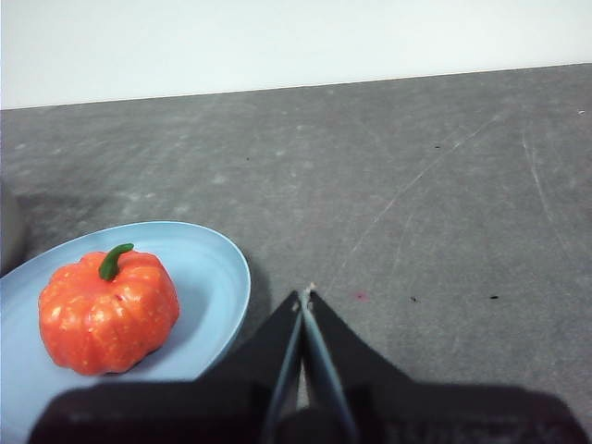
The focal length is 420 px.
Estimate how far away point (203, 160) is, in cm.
52.0
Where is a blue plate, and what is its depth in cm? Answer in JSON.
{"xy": [209, 267], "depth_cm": 33.3}
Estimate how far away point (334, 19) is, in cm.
67.9
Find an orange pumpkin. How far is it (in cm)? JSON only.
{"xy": [109, 311], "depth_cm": 23.4}
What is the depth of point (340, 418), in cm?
7.6
